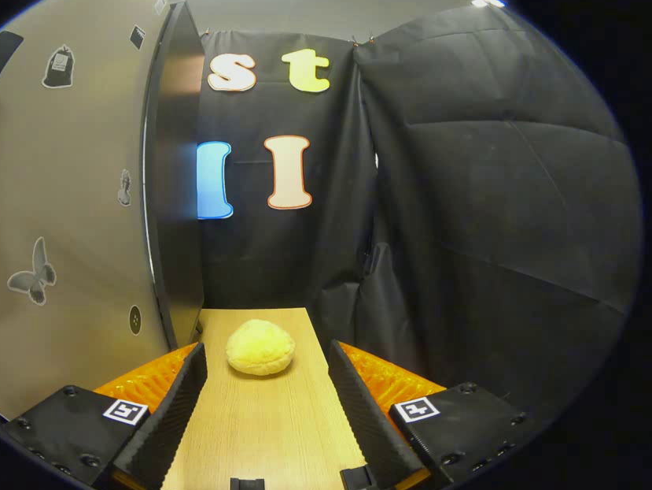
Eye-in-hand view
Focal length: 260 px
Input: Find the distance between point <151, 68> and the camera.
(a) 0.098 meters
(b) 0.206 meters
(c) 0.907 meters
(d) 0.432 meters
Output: (b) 0.206 meters
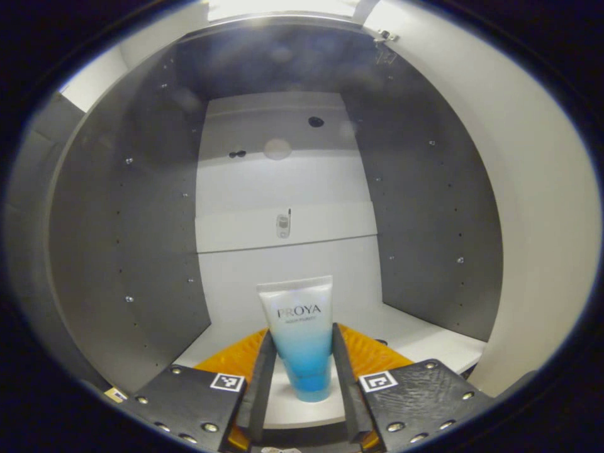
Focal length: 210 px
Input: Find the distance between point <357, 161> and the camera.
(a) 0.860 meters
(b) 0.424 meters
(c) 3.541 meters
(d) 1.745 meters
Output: (b) 0.424 meters
